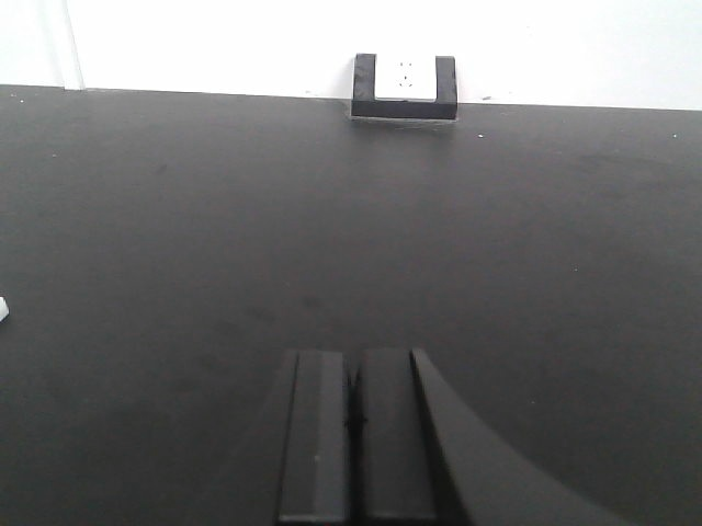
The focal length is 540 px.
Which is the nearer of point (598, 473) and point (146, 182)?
point (598, 473)

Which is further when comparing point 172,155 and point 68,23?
point 68,23

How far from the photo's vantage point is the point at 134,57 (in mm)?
824

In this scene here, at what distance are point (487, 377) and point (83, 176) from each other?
0.455 m

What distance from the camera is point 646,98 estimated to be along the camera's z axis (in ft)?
2.689

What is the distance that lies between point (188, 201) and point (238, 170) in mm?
86

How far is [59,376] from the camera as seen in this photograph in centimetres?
32.1

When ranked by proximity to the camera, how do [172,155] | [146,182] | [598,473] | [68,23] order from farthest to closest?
[68,23]
[172,155]
[146,182]
[598,473]

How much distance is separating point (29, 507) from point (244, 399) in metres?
0.110

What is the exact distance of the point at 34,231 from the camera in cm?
46.5

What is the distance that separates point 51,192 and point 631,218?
55.4 centimetres

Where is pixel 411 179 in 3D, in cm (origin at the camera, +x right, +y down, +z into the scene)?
(6.4, -7.2, 58.1)

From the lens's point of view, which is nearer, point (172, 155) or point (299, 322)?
point (299, 322)

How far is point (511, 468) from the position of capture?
75mm

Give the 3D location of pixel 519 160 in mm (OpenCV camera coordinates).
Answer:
(195, -99, 635)

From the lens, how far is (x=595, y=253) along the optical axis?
0.456 m

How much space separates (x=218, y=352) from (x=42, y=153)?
41.7cm

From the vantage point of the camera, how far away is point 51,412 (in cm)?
29.7

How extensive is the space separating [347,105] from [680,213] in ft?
1.516

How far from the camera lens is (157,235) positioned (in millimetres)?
465

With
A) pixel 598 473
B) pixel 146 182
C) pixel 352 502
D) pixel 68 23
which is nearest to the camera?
pixel 352 502

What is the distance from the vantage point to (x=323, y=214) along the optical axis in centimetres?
50.6

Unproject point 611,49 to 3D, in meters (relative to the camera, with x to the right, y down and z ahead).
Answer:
(0.372, -0.282, 0.787)
